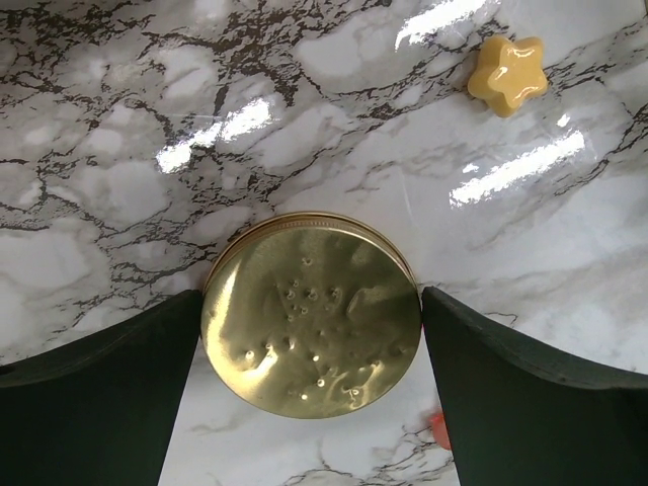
(1) From the viewpoint of someone standing in front of the camera but facing away from the lens, on which side, left or right, does the orange star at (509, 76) sit relative to the gold round lid?
Solution: right
(2) Viewing this photo the right way up, on which side of the orange star does the gold round lid appear: right or left?
Solution: left
(3) A scanner reads this picture one horizontal line at a time, beginning with the top line. Which of the orange star or the gold round lid does it reach first?
Solution: the orange star
